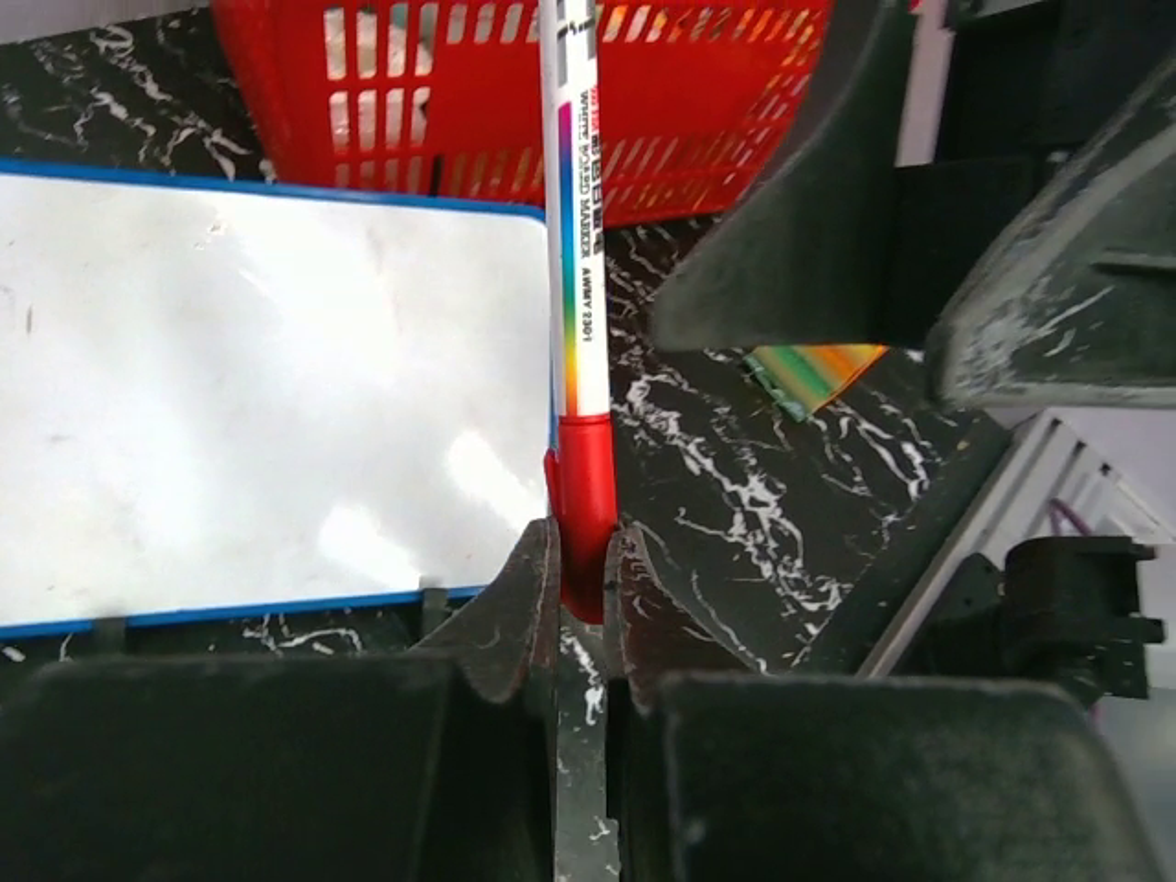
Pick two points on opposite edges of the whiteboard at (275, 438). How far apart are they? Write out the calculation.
Actual size ≈ 20.6 cm
Endpoints: (275, 192), (275, 609)
Size in pixels = 609 - 192 = 417 px
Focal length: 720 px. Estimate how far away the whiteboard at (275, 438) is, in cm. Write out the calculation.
Distance = focal length · actual size / size in pixels = 720 · 20.6 / 417 = 35.6 cm
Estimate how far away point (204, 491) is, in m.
0.35
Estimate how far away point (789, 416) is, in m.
0.57
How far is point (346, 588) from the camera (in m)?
0.38
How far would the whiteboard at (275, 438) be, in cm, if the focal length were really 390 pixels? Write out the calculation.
Distance = focal length · actual size / size in pixels = 390 · 20.6 / 417 = 19.3 cm
